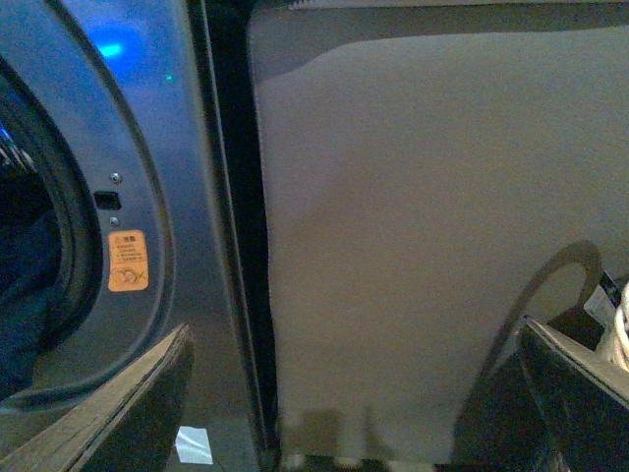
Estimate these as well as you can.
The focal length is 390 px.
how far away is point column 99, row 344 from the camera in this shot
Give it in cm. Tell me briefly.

Close to 36.7 centimeters.

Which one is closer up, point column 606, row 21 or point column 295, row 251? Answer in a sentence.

It's point column 606, row 21.

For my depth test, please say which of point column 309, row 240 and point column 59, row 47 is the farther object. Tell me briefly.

Point column 309, row 240.

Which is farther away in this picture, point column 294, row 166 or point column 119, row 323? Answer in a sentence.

Point column 119, row 323 is the more distant one.

